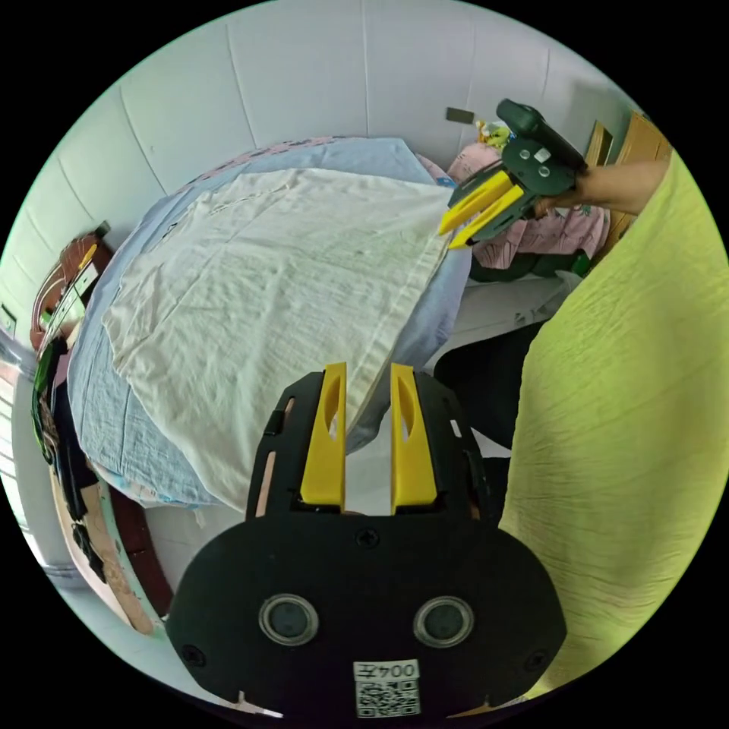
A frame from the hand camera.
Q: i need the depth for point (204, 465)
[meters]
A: 0.227 m, roughly.
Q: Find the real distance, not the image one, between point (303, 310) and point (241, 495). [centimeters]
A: It comes to 28.3 cm.
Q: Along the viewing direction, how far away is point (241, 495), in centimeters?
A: Somewhere near 22.8 cm.
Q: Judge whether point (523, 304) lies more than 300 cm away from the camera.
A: no
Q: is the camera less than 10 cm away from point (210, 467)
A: no
